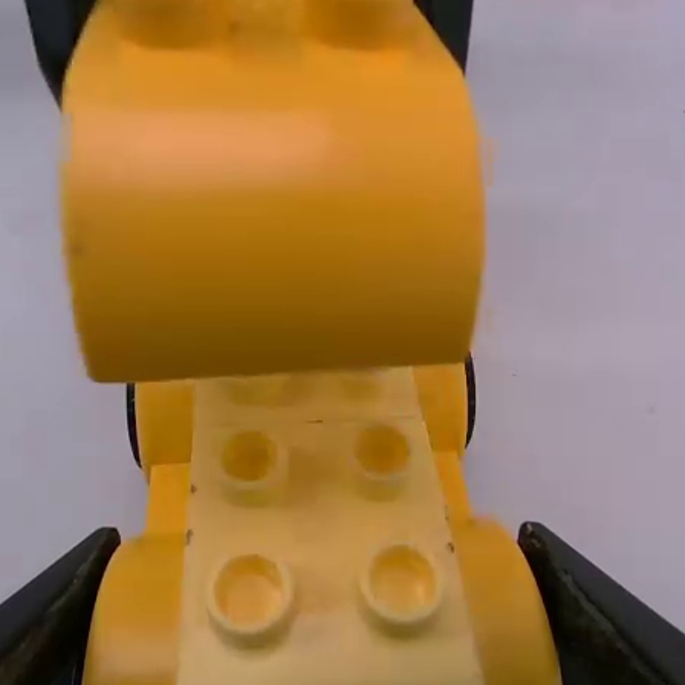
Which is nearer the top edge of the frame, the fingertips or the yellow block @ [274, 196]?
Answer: The yellow block @ [274, 196]
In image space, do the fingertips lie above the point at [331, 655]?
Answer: Yes
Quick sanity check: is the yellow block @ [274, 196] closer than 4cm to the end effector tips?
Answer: No
